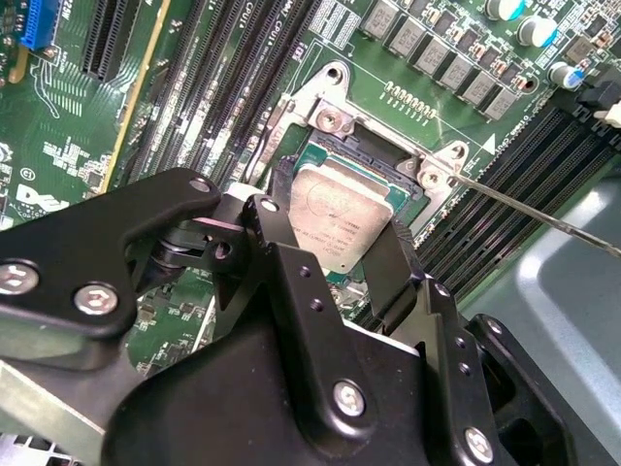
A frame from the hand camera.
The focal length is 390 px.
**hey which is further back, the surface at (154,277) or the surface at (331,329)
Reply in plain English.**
The surface at (154,277) is the farther one.

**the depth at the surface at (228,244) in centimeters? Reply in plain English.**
The depth is 11.0cm.

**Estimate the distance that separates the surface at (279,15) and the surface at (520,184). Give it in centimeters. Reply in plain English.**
Close to 11.2cm.

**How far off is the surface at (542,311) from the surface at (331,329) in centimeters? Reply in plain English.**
~12.9cm

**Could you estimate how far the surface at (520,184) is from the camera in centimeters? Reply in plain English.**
It's about 15.4cm away.

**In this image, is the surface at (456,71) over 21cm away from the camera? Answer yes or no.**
no

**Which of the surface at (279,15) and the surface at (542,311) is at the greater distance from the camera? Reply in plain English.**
It would be the surface at (542,311).

